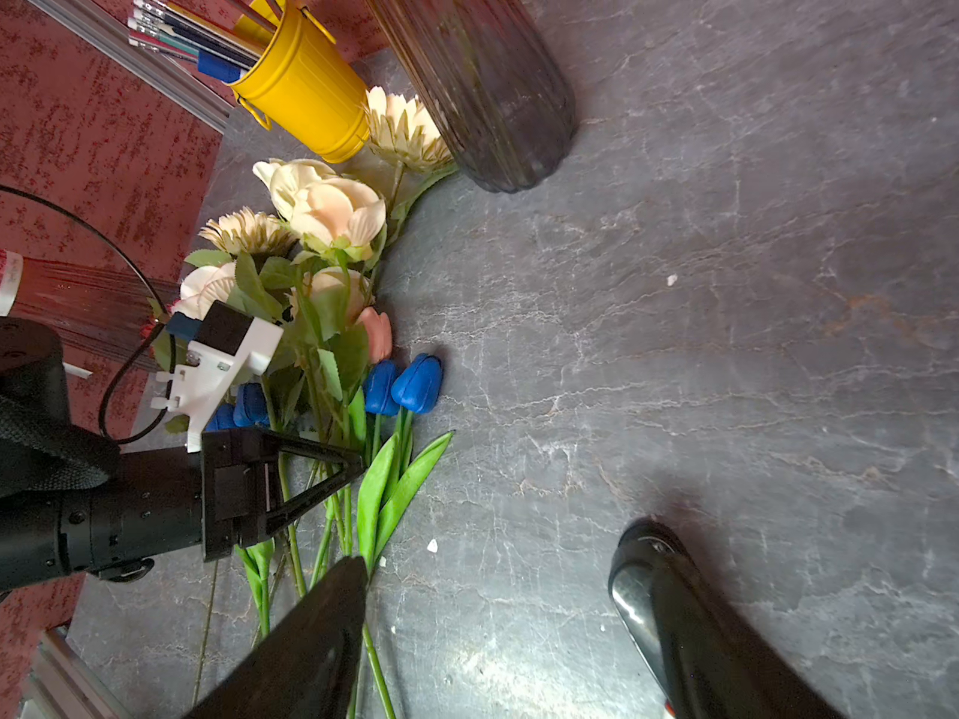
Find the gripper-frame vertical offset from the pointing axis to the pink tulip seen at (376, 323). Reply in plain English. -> The up/down move of the end effector in its own frame that lines it up with the pink tulip seen at (376, 323) is 46mm down.
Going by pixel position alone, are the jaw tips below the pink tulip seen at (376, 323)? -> Yes.
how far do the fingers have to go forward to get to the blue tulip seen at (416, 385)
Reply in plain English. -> The along-axis distance from the fingertips to the blue tulip seen at (416, 385) works out to 197mm.
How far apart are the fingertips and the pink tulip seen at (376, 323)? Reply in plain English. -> The gap from the gripper tips to the pink tulip seen at (376, 323) is around 282mm.
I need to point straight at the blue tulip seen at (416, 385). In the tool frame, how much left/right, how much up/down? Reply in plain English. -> Aligning the claw with the blue tulip seen at (416, 385) in the end effector's frame takes 67mm left and 68mm down.
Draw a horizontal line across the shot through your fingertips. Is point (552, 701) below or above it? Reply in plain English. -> Point (552, 701) appears below the fingertips in the shot.
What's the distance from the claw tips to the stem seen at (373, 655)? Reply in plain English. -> The stem seen at (373, 655) lies roughly 270mm from the fingertips.
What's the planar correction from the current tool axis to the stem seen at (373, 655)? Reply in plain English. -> To line the gripper up with the stem seen at (373, 655) in its own frame, it should move 96mm left and 228mm down.
